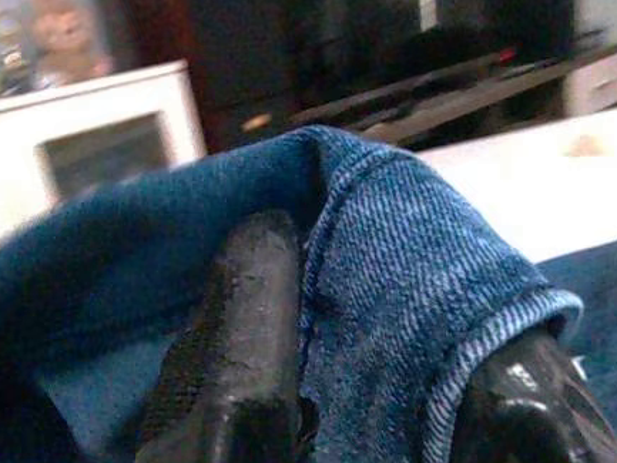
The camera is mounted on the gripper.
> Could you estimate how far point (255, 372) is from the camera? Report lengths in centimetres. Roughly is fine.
The camera sees point (255, 372) at a depth of 6 centimetres.
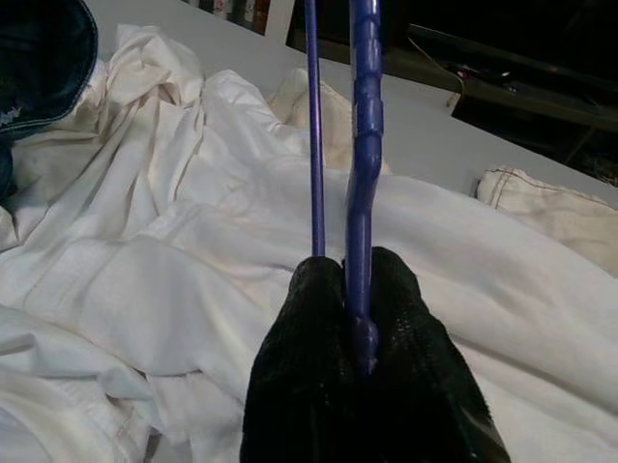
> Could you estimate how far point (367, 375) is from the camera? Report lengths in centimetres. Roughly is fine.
The camera sees point (367, 375) at a depth of 7 centimetres.
